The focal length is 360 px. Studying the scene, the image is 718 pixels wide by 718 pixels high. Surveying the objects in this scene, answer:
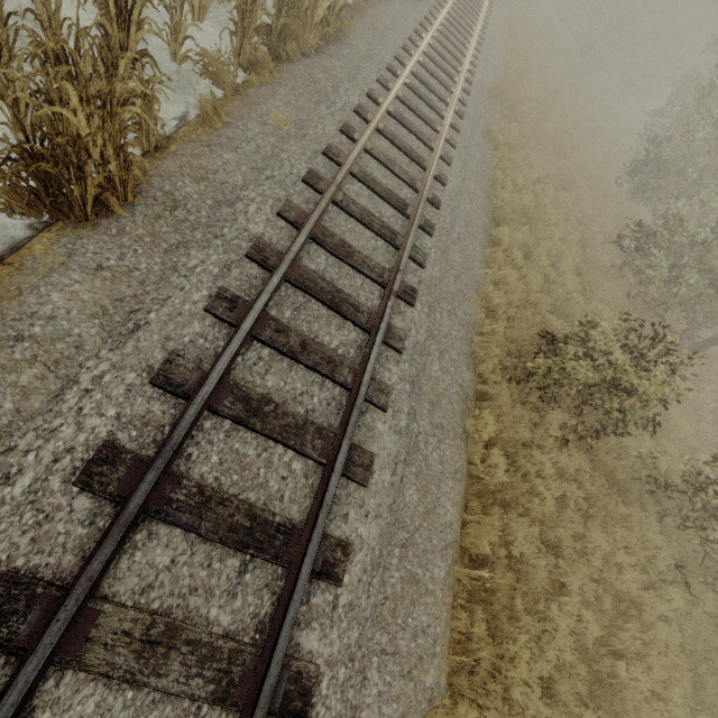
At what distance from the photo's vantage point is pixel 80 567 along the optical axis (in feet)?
8.71

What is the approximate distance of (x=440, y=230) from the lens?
724 cm

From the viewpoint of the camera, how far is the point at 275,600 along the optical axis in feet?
10.5

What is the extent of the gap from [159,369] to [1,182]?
9.44ft

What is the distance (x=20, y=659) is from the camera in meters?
2.34

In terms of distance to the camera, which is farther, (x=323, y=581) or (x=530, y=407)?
(x=530, y=407)

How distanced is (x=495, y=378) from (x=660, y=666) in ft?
16.3

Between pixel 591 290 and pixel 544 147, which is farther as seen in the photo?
pixel 544 147

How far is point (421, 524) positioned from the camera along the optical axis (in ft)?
14.5

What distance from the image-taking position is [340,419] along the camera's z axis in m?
4.29

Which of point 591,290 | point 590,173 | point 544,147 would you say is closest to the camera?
point 591,290

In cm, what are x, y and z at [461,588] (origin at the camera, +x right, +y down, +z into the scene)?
(130, 291, 455)

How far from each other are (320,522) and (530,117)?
19.0 meters

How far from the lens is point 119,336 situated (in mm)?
3543

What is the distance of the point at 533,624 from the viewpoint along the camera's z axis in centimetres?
489

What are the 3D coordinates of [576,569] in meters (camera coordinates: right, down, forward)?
(3.43, 3.32, 5.67)

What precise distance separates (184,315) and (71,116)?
2.19m

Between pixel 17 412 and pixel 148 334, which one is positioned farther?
pixel 148 334

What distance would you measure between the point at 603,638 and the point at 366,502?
200 inches

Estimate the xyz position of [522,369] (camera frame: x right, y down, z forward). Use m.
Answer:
(3.20, 0.21, 7.05)

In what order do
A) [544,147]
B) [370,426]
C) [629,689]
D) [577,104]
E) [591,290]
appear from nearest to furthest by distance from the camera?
[370,426]
[629,689]
[591,290]
[544,147]
[577,104]

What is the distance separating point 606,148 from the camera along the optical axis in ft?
67.1
